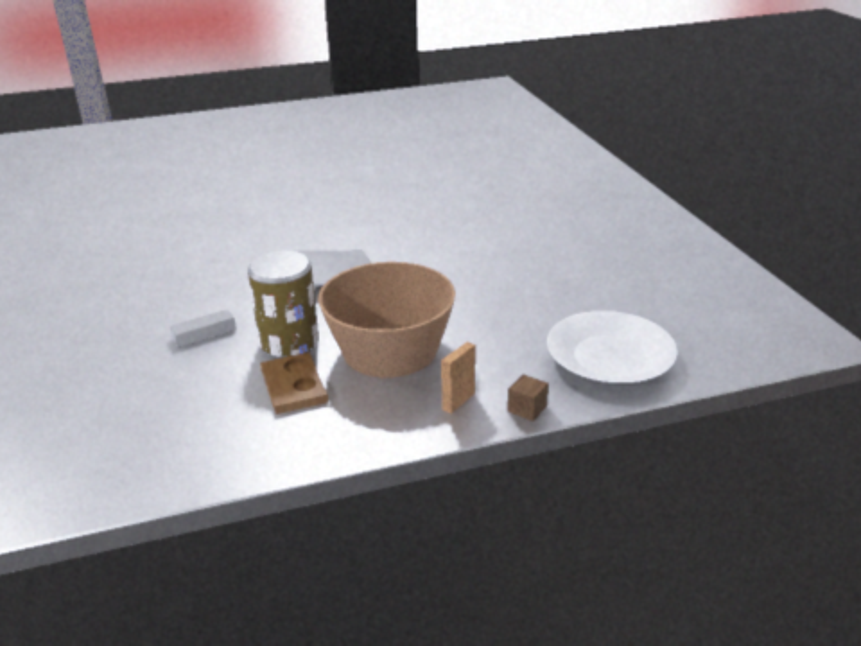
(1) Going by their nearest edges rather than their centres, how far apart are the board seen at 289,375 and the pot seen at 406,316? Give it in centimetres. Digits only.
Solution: 3.2
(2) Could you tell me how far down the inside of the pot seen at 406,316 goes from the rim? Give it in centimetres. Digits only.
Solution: 7.6
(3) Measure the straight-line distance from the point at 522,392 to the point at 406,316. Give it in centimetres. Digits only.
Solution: 22.6
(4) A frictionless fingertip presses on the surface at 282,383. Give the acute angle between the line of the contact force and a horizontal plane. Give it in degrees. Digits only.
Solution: 89
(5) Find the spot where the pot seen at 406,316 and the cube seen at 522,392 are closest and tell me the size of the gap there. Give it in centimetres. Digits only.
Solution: 10.7
